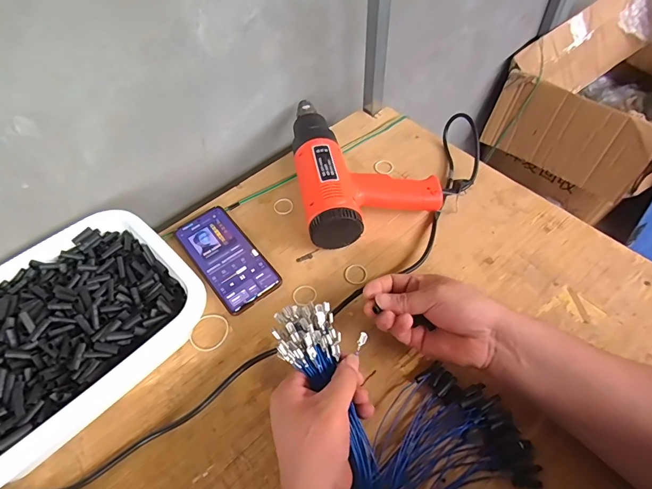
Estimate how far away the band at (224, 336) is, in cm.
47.4
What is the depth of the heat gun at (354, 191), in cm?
58.7
